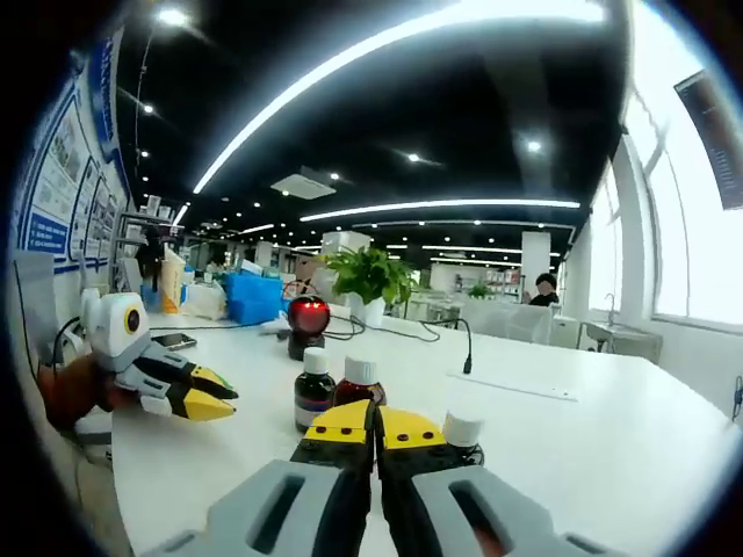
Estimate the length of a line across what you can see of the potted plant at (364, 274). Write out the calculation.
Physical size: about 27.6 cm
Opposite edges: (343, 251), (390, 302)
Size in the image = sqrt((390 - 343)^2 + (302 - 251)^2) = 69 px
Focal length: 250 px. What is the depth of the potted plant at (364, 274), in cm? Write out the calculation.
Depth = focal length * physical size / size in the image = 250 * 27.6 / 69 = 100.0 cm
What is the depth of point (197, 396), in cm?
15.9
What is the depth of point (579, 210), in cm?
326.0
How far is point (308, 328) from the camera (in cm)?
47.6
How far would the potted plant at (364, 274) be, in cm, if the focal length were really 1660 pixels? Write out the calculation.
Depth = focal length * physical size / size in the image = 1660 * 27.6 / 69 = 664.0 cm
